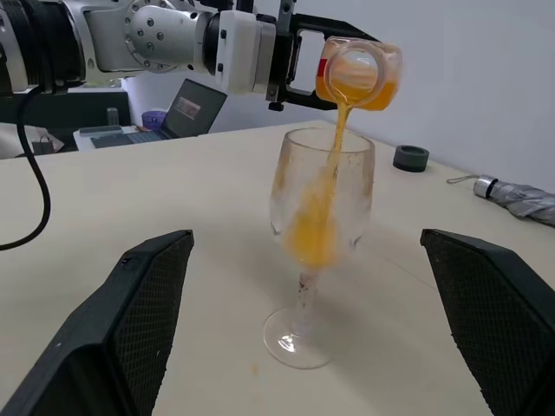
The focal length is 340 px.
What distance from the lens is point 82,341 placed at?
5.6cm

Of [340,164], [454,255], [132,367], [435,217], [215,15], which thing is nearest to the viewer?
[132,367]

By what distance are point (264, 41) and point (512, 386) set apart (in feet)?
0.753

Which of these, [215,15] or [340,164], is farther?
[215,15]

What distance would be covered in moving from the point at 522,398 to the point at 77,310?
0.271 feet

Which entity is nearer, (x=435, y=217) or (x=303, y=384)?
(x=303, y=384)

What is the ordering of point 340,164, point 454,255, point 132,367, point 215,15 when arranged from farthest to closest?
1. point 215,15
2. point 340,164
3. point 454,255
4. point 132,367

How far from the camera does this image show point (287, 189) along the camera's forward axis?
0.224 meters

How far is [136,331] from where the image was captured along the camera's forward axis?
0.064 m

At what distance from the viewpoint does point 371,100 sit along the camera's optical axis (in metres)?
0.235

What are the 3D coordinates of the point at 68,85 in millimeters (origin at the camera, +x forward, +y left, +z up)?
(279, 169, 102)

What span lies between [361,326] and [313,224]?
141 millimetres

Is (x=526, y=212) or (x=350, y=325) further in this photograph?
(x=526, y=212)

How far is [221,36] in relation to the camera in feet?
0.768

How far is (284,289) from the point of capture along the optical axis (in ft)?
1.137

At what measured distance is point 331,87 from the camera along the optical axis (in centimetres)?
23.6

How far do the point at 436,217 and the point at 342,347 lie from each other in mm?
301

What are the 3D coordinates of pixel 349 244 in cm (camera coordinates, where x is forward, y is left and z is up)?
(23.8, -5.3, -2.5)

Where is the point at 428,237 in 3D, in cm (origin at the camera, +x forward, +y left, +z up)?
(9.9, -4.5, -0.8)

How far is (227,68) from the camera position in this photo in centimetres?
23.3

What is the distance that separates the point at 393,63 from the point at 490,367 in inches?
8.24

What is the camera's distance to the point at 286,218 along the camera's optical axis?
231 millimetres
